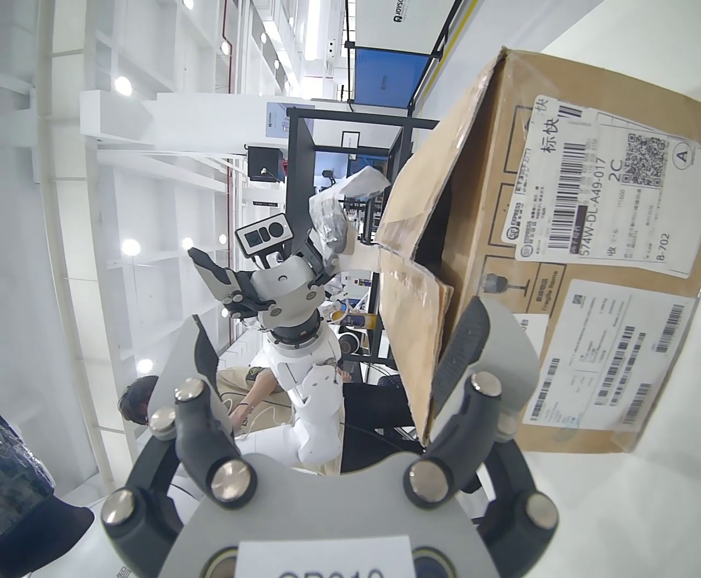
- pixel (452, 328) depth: 6.0 inches
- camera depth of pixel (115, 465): 131.5 inches
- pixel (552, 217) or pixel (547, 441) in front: pixel (552, 217)
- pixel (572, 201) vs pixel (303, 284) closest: pixel (572, 201)
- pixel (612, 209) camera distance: 5.3 inches
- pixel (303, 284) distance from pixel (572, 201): 7.9 inches
